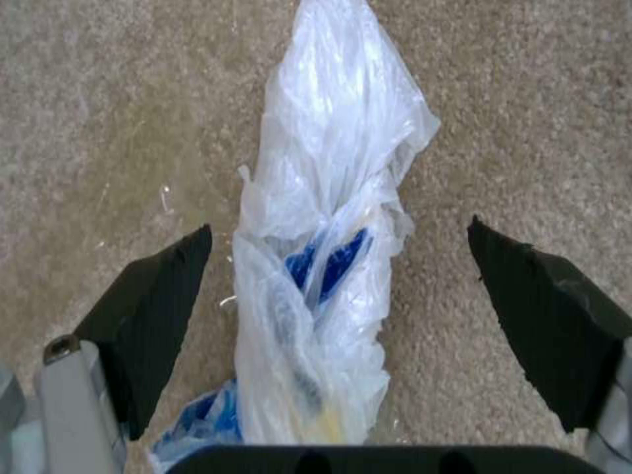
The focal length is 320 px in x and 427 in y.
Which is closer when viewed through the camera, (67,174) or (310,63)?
(310,63)

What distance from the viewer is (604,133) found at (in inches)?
4.88

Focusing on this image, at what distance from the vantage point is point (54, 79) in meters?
0.20

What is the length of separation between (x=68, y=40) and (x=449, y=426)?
26.2 cm

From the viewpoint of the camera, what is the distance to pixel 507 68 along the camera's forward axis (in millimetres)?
134

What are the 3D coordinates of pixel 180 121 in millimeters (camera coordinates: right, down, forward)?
(-74, -46, 172)

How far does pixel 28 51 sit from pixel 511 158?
0.28 m

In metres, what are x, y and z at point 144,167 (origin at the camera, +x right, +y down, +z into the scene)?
(-0.096, -0.028, 0.176)

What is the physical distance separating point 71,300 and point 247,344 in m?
0.14

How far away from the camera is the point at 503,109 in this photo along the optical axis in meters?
0.13

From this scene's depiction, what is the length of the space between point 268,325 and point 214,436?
61 millimetres

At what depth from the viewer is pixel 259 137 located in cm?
16.0

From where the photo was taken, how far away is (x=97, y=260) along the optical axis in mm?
182

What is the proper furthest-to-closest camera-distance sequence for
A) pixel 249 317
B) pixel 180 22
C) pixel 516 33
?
pixel 180 22 → pixel 516 33 → pixel 249 317

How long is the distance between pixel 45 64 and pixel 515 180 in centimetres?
26.6

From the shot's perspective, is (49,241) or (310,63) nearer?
(310,63)

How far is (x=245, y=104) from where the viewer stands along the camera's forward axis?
0.534ft

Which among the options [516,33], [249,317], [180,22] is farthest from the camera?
[180,22]

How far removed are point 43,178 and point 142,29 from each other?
0.305 feet

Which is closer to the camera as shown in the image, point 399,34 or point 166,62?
point 399,34

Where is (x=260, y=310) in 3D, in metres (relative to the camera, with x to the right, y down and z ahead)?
(-0.019, 0.018, 0.105)

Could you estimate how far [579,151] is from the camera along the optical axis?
0.13 m

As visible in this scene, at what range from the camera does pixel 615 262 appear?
0.12 meters
